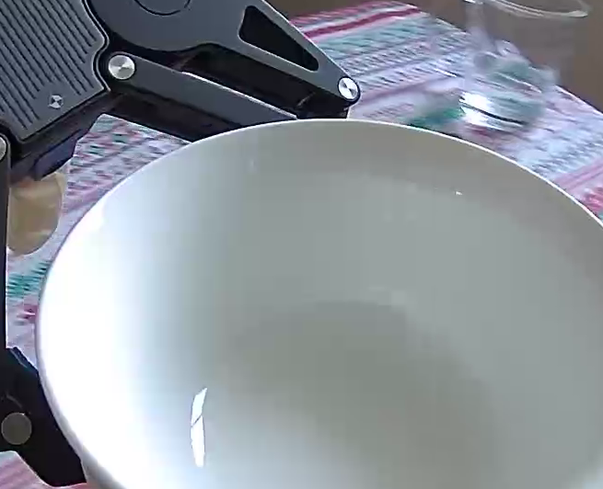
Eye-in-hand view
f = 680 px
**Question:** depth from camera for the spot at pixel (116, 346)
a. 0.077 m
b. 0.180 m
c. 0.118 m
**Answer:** c

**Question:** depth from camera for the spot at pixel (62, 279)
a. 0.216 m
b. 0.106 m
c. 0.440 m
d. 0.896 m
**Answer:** b

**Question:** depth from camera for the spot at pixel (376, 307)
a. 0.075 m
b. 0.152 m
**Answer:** b

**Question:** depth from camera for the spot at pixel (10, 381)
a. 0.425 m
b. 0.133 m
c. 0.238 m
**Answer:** b

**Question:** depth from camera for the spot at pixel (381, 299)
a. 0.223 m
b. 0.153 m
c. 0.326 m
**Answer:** b

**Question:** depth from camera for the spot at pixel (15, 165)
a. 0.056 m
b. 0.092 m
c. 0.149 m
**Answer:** c

